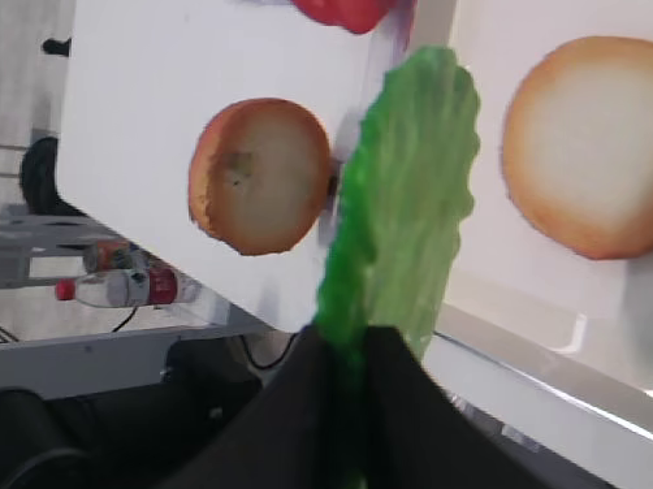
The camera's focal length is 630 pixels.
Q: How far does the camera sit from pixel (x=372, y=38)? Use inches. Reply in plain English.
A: Pixel (x=372, y=38) appears at a camera distance of 15.1 inches.
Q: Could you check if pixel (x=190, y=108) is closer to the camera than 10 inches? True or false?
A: False
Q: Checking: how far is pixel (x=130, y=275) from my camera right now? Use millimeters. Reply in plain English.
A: The estimated depth of pixel (x=130, y=275) from the camera is 1143 millimeters.
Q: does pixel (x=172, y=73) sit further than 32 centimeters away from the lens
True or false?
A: True
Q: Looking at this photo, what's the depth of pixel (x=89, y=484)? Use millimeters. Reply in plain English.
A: Pixel (x=89, y=484) appears at a camera distance of 400 millimeters.
